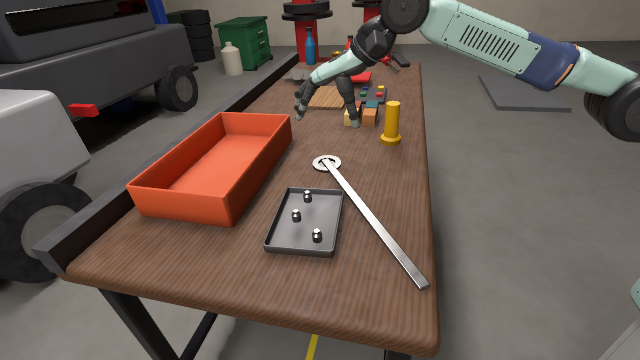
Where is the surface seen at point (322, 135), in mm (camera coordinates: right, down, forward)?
(9, -167, 1146)

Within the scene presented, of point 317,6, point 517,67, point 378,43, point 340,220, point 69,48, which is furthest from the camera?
point 317,6

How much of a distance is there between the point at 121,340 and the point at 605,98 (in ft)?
6.287

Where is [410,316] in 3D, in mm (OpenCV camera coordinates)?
(160, 242, 539)

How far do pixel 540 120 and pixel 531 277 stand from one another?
216.2 centimetres

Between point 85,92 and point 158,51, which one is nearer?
point 85,92

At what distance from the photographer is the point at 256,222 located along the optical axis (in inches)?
30.25

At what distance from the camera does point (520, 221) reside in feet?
6.344

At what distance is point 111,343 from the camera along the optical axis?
1444 millimetres

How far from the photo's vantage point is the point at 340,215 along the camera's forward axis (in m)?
0.745

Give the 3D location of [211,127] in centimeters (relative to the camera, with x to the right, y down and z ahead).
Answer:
(-38.7, -18.7, 108.5)

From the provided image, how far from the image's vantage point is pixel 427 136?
294.5 centimetres

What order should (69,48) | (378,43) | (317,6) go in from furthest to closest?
1. (317,6)
2. (69,48)
3. (378,43)

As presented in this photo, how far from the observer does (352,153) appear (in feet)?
3.352

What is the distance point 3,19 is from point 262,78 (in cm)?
212.7

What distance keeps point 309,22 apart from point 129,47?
220.1cm

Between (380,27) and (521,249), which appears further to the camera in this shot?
(521,249)

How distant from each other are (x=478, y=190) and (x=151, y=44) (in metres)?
3.606

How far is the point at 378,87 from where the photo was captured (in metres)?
1.446

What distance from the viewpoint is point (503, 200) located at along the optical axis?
6.919 ft

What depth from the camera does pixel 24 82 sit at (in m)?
2.275

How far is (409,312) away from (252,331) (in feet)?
3.713

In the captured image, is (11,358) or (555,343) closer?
(555,343)
